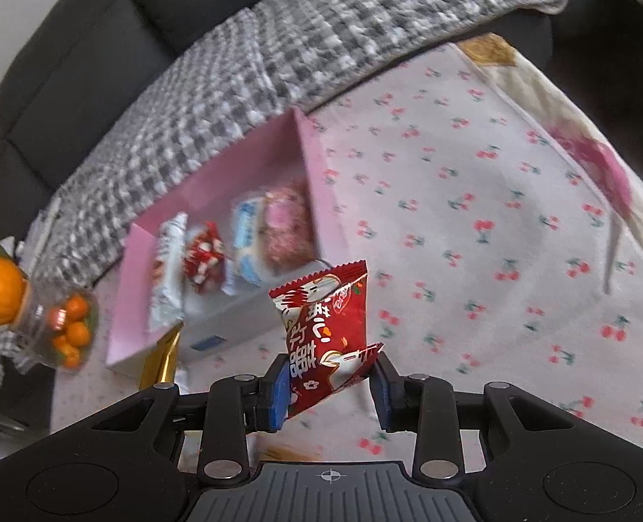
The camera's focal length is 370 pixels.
Looking at this photo, would you say the spot at <115, 51> is nearer to the camera than the spot at <402, 196>? Reply YES or NO.
=> NO
Estimate depth: the spot at <448, 432>. Tell me briefly.
=> Depth: 67 millimetres.
The spot at <241, 250>: more than 400 millimetres from the lens or not? Reply YES or NO.
=> NO
The spot at <392, 19> vs the spot at <620, 294>, which is nearer the lens? Tell me briefly.
=> The spot at <620, 294>, it seems.
Distance of the spot at <448, 432> relative to the spot at <241, 250>? Tell me briefly.
=> 257 millimetres
What's the camera depth reading for the spot at <547, 255>? Tell me briefly.
=> It's about 192 millimetres away.
